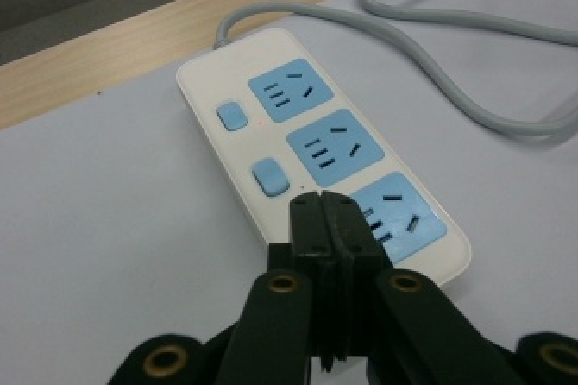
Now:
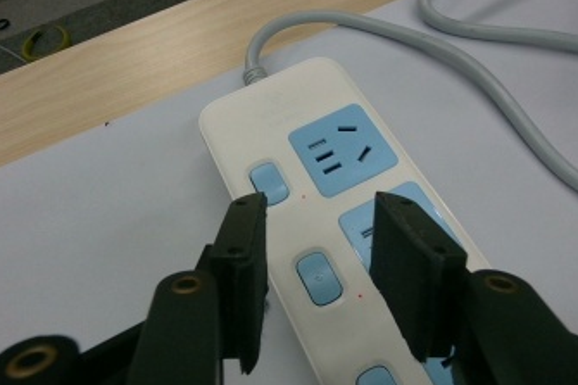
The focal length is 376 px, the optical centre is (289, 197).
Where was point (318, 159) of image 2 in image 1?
[271, 97]
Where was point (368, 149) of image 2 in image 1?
[311, 88]
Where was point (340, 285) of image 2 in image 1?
[287, 181]
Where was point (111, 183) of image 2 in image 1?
[103, 137]
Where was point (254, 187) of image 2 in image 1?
[221, 119]
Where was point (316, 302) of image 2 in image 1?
[267, 194]
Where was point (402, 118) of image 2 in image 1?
[345, 79]
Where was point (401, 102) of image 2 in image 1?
[344, 68]
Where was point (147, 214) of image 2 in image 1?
[133, 158]
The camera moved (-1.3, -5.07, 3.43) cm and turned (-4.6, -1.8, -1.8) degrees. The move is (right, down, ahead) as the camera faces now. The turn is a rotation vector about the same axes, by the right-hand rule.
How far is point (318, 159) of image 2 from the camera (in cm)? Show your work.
In image 1: (271, 97)
Lens distortion: small
With the camera's turn undone = (271, 97) rotated by (4.6, 1.8, 1.8) degrees = (286, 64)
Disparity in y = 64 − 159 = -95 px
Pixels from centre = 64 − 197 = -133 px
Depth = (focal length × move down − pixels from centre × move ahead) / disparity = (376 × (-5.07) − (-133) × 3.43) / (-95) = (-1906.32 − (-456.19)) / (-95) = -1450.13 / (-95) = 15.3 cm
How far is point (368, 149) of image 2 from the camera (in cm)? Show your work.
In image 1: (311, 88)
Lens distortion: small
With the camera's turn undone = (311, 88) rotated by (4.6, 1.8, 1.8) degrees = (328, 55)
Disparity in y = 55 − 149 = -94 px
Pixels from centre = 55 − 197 = -142 px
Depth = (focal length × move down − pixels from centre × move ahead) / disparity = (376 × (-5.07) − (-142) × 3.43) / (-94) = (-1906.32 − (-487.06)) / (-94) = -1419.26 / (-94) = 15.1 cm
